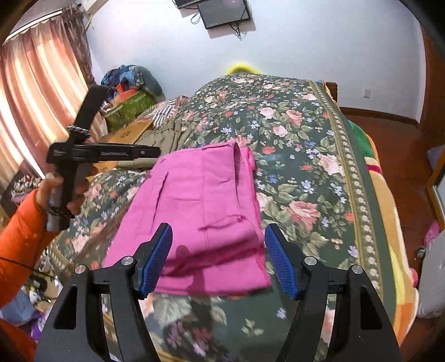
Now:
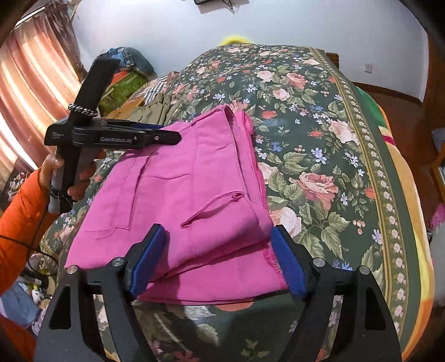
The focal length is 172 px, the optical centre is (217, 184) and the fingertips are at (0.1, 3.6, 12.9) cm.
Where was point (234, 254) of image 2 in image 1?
[234, 259]
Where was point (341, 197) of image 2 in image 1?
[322, 220]
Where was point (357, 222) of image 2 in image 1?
[335, 240]
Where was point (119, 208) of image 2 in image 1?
[143, 223]
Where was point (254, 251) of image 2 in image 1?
[249, 258]
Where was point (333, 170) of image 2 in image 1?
[318, 198]
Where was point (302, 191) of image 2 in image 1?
[290, 216]
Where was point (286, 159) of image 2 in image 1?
[280, 190]
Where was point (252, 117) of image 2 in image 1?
[254, 151]
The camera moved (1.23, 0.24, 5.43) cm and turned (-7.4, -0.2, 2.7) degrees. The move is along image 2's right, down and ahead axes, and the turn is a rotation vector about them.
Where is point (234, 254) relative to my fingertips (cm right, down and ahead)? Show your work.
Match in image 1: (234, 259)
Lens distortion: too large to triangulate
Depth ≈ 11.1 cm
Right of the camera ≈ 1.2 cm
Down from the camera ≈ 4.8 cm
Offset = (right, down, depth) − fingertips = (1.2, 4.8, 11.1) − (0.1, 3.6, 12.9) = (1.1, 1.2, -1.8) cm
Between the fingers? yes
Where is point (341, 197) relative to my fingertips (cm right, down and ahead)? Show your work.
Match in image 1: (322, 220)
Lens distortion: too large to triangulate
Depth ≈ 15.4 cm
Right of the camera ≈ 13.7 cm
Down from the camera ≈ 1.4 cm
Offset = (right, down, depth) − fingertips = (13.7, 1.4, 15.4) − (0.1, 3.6, 12.9) = (13.6, -2.2, 2.5) cm
Between the fingers? no
